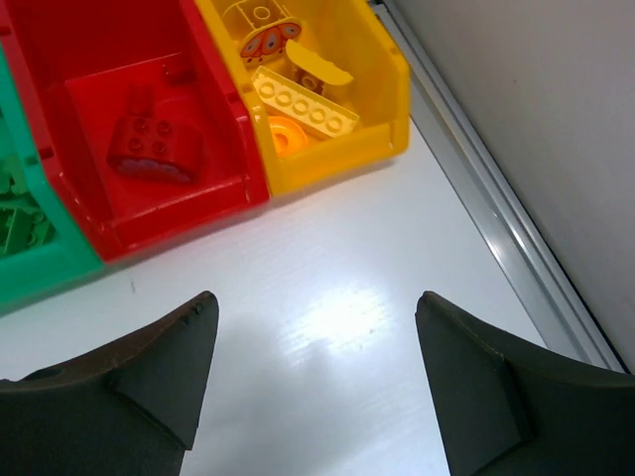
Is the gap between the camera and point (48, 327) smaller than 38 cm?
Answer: yep
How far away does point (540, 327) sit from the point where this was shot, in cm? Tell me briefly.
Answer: From where the picture was taken, point (540, 327) is about 32.8 cm away.
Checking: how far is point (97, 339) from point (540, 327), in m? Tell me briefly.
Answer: A string stretched from point (97, 339) to point (540, 327) would measure 0.345 m.
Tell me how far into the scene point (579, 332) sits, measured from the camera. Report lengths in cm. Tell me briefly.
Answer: The camera sees point (579, 332) at a depth of 32.9 cm.
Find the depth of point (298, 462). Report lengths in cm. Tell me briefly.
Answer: Point (298, 462) appears at a camera distance of 26.4 cm.
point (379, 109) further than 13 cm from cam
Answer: yep
